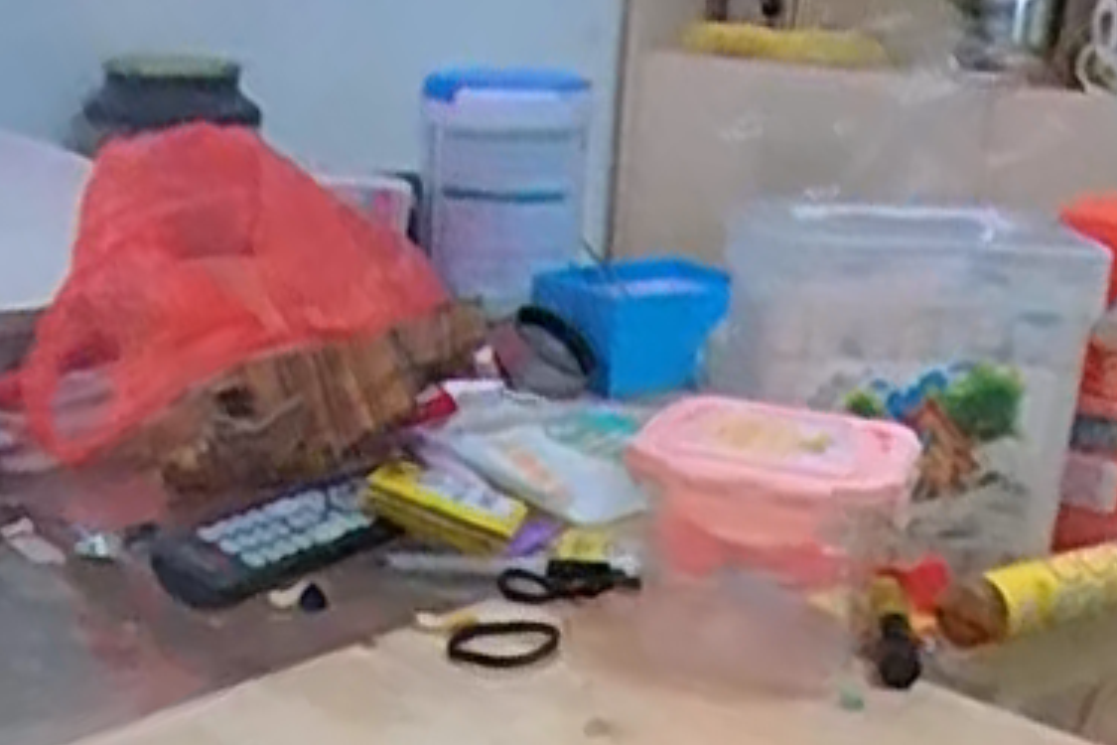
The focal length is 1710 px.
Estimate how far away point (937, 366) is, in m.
0.787
